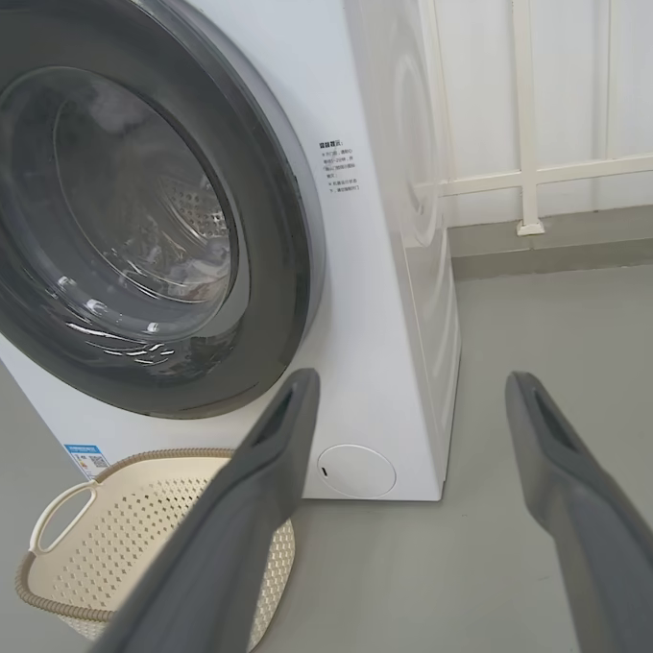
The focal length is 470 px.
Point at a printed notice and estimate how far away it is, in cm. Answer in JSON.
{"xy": [336, 155], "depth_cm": 41.3}
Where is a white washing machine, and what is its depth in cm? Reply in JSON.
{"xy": [255, 200], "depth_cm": 40.3}
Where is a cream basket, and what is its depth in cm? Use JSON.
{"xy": [80, 572], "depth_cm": 55.7}
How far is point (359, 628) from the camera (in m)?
0.500
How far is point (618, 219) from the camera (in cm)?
121.5
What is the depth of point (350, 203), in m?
0.432
